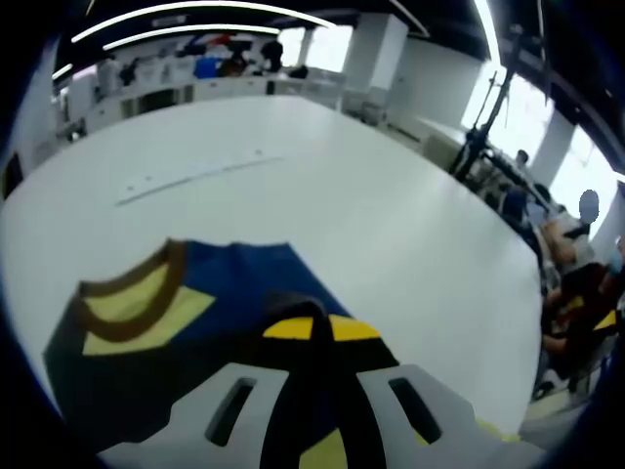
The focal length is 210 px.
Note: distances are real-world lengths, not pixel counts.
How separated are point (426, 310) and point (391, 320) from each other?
0.155 feet

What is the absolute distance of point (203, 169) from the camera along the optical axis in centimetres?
27.7

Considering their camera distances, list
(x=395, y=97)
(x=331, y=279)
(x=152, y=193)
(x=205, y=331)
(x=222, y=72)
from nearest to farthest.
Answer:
(x=205, y=331) → (x=331, y=279) → (x=152, y=193) → (x=222, y=72) → (x=395, y=97)

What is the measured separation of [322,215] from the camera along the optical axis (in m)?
0.257

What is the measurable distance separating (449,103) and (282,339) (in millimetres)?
4968

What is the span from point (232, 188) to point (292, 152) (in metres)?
0.157

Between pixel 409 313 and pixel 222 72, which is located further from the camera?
pixel 222 72

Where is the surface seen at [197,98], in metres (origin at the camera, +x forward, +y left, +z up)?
(1.450, 1.171, 1.256)

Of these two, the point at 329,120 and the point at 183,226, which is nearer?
the point at 183,226

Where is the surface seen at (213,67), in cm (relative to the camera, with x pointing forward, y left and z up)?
(141.3, 107.0, 162.1)

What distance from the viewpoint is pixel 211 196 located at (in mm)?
238

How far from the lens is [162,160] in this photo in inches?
10.87

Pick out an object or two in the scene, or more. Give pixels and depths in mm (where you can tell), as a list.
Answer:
- tripod (479, 147): 533 mm
- blue cloth (234, 293): 154 mm
- faint straight marking (177, 183): 243 mm
- brown collar (131, 283)

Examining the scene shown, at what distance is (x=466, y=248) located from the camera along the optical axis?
0.907 ft

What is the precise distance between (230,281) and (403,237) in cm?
21.4

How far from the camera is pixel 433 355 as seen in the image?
14.8 centimetres

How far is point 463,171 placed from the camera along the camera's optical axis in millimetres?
651

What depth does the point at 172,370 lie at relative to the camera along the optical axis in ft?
0.308
